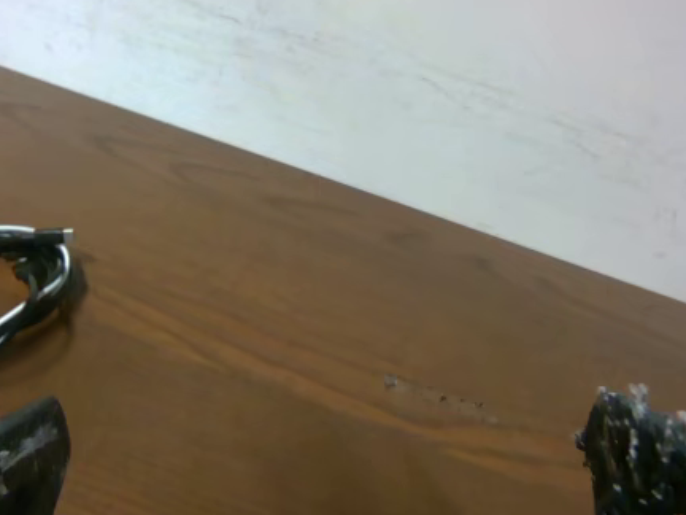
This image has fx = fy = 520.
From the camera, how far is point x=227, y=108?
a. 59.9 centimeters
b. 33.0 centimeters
a
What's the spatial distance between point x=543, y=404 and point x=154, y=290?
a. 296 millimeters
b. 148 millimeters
a
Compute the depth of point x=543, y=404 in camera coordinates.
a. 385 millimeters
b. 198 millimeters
a
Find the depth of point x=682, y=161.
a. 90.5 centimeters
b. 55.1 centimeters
b
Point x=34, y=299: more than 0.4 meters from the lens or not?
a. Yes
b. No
b
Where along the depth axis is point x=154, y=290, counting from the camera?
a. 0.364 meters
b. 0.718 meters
a
